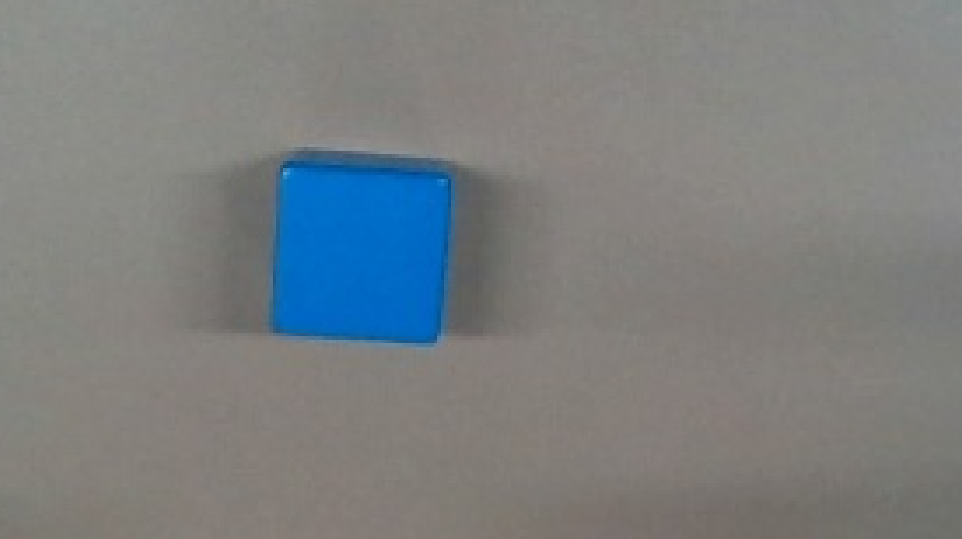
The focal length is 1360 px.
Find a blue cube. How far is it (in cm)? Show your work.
Location: (365, 246)
Endpoints: (273, 242), (451, 254)
Apparent size = √((451 - 273)² + (254 - 242)²) = 178 px
Real size ≈ 5.1 cm
Distance = focal length × real size / apparent size = 1360 × 5.1 / 178 = 39.0 cm
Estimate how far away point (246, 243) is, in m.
0.434
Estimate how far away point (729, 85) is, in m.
0.428
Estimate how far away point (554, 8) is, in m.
0.421
